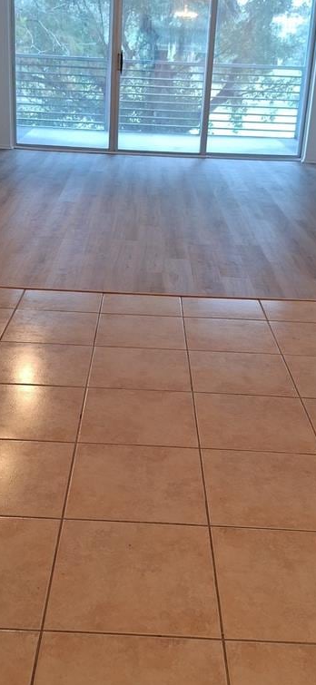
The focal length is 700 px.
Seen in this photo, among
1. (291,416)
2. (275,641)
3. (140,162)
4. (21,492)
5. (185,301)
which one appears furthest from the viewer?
(140,162)

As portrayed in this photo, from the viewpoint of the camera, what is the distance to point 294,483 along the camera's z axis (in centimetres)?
221

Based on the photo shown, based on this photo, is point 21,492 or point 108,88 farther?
point 108,88

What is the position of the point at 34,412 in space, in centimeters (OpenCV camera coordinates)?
(-44, 25, 250)

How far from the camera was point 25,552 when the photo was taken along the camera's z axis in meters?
1.85

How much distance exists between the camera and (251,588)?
1789 millimetres

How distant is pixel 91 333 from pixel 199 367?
55cm

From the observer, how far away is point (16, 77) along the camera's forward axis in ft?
24.5

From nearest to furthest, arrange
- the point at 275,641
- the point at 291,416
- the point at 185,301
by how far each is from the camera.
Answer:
1. the point at 275,641
2. the point at 291,416
3. the point at 185,301

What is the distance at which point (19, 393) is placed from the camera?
2620 mm

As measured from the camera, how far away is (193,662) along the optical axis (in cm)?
157

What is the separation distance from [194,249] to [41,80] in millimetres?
4065

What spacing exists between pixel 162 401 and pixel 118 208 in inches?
119

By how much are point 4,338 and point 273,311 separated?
136 cm

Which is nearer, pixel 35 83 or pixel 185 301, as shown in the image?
pixel 185 301

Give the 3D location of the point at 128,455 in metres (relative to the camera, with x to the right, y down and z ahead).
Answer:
(-0.10, 0.36, 2.29)

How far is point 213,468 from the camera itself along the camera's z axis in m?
2.25

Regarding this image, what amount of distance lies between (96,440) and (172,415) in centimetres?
33

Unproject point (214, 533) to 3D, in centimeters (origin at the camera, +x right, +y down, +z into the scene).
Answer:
(15, 52, 197)

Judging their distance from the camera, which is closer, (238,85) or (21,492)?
(21,492)

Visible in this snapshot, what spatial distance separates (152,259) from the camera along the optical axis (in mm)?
4240

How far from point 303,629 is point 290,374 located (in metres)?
1.35

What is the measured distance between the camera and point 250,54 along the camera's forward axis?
748 centimetres
